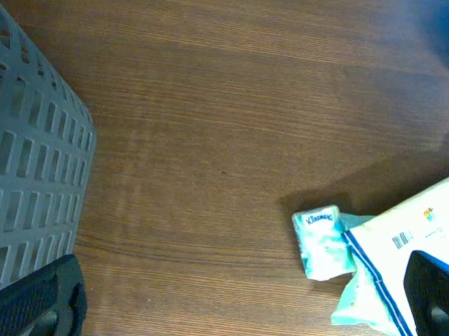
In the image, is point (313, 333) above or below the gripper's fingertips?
below
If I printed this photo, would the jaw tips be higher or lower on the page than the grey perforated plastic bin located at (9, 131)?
lower
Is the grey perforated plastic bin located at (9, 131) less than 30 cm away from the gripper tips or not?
yes
